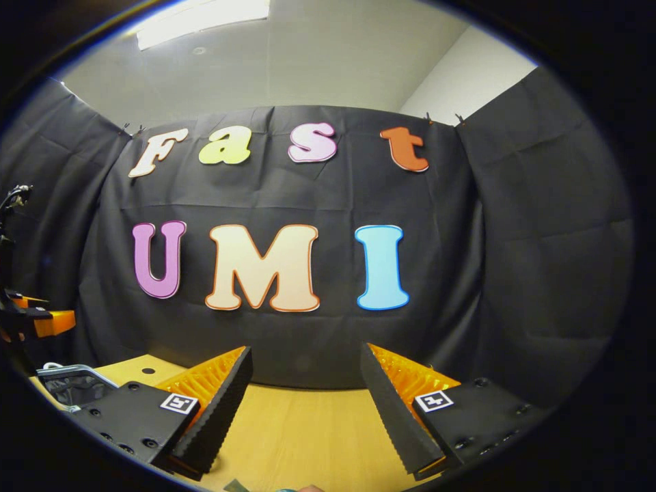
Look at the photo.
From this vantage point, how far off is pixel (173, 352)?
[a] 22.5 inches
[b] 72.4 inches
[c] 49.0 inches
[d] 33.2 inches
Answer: [a] 22.5 inches
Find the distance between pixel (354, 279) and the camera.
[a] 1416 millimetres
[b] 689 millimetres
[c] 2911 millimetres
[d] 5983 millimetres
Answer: [b] 689 millimetres
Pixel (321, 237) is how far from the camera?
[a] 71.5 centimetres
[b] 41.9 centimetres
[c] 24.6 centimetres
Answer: [a] 71.5 centimetres
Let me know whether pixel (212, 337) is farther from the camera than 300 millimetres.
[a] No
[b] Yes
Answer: [b] Yes
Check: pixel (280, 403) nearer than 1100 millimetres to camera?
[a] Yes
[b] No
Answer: [a] Yes
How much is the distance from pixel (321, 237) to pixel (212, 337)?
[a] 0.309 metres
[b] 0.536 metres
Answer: [b] 0.536 metres
